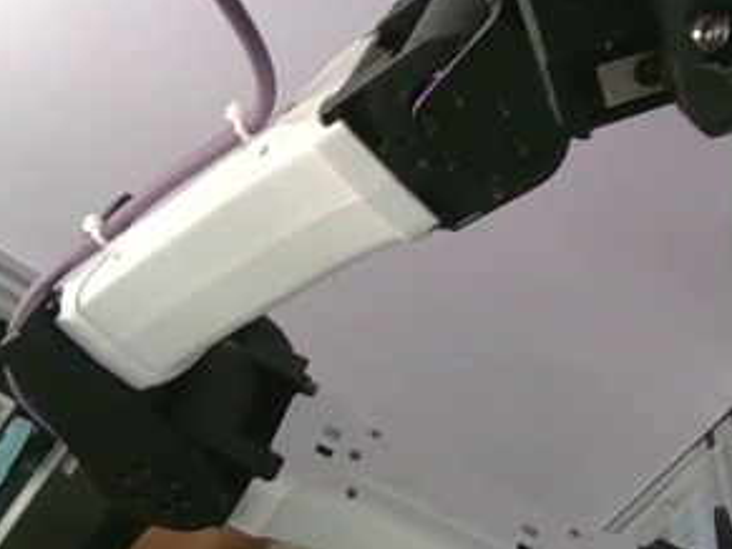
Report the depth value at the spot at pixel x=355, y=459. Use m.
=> 0.512 metres, roughly.
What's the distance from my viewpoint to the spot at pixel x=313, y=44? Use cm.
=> I'd estimate 74.1 centimetres.
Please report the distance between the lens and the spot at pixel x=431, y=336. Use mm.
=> That's 843 millimetres.
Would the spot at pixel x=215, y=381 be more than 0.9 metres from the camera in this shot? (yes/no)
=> No.
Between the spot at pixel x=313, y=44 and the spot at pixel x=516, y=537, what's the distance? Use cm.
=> About 37.9 centimetres, straight-line.
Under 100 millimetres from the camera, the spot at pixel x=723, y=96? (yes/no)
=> No.
